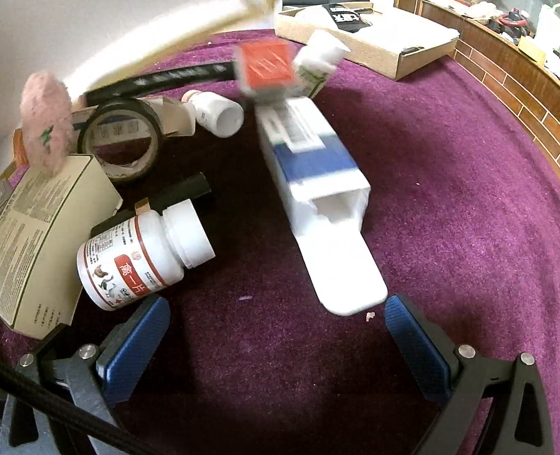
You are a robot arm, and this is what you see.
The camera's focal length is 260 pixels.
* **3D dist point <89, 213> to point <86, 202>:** 7 millimetres
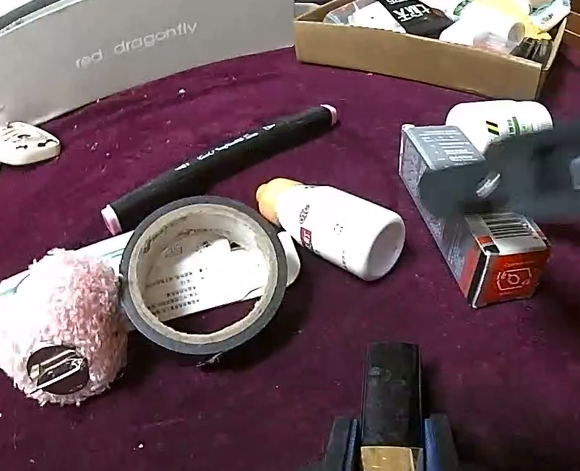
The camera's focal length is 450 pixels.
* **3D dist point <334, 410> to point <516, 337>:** 70 millimetres
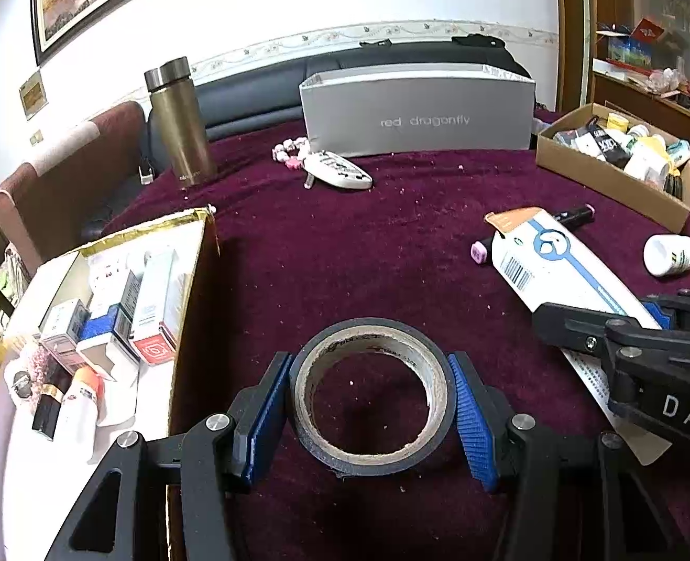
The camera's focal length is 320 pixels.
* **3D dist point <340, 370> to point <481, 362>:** 77 millimetres
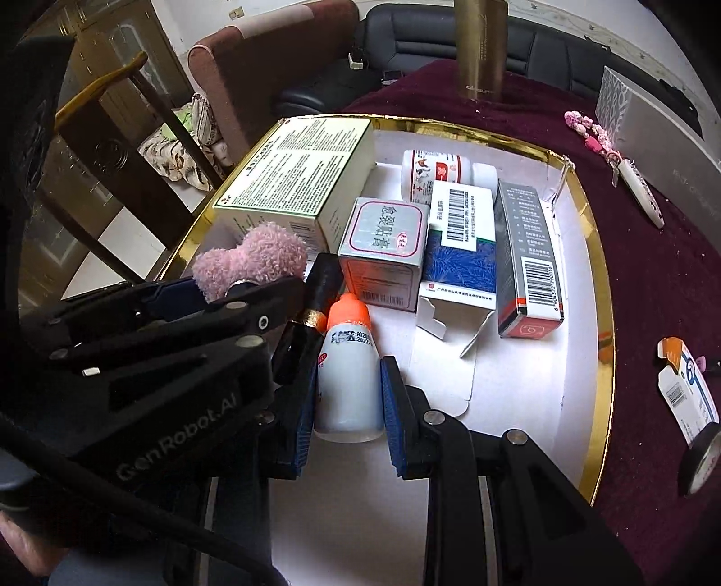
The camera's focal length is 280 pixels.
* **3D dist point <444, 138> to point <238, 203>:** 145 millimetres
